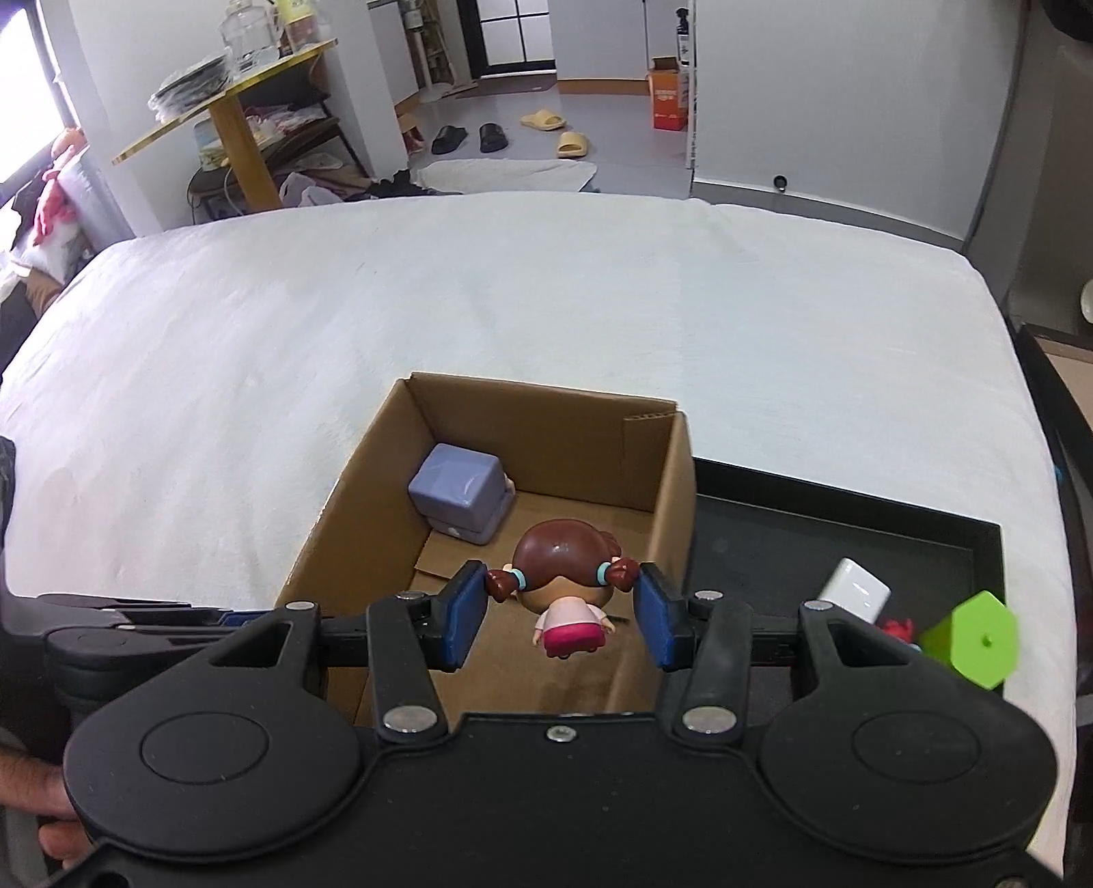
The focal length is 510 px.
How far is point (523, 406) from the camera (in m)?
0.251
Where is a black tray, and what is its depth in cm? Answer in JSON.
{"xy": [854, 540], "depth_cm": 27.7}
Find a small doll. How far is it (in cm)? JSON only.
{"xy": [562, 571], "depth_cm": 13.4}
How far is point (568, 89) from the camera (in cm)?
212.3
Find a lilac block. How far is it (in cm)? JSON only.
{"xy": [462, 494], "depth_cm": 26.9}
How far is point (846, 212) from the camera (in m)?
1.224
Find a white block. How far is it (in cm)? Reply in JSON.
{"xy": [856, 589], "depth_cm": 24.2}
